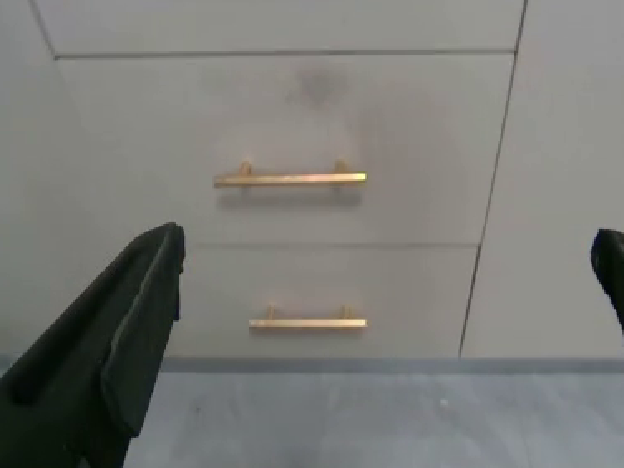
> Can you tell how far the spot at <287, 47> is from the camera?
0.495m from the camera.
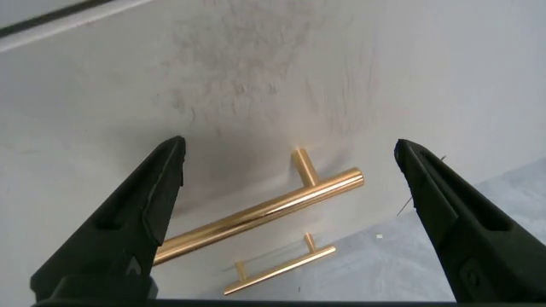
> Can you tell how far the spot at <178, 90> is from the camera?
0.125m from the camera.
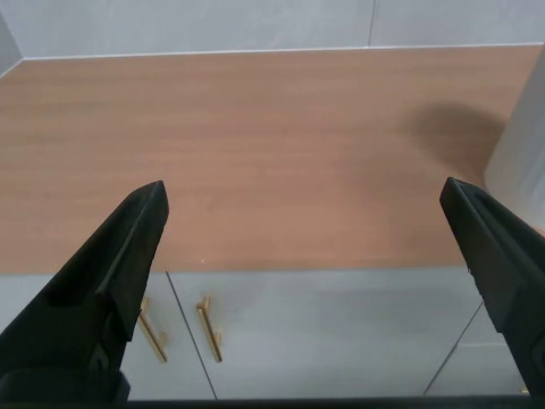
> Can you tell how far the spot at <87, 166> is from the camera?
0.537m from the camera.
